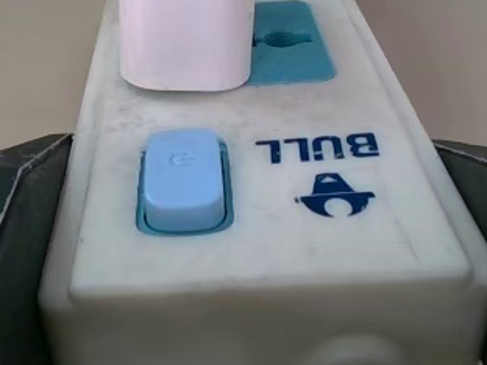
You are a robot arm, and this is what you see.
Prompt: With the camera looking straight north, which compass direction, west or east, leads from the power strip toward the switch?
Response: west

Prompt: Suppose the power strip leans over sideways onto the switch. Which side of the power strip should be propped, left or right, camera's view?
Response: left

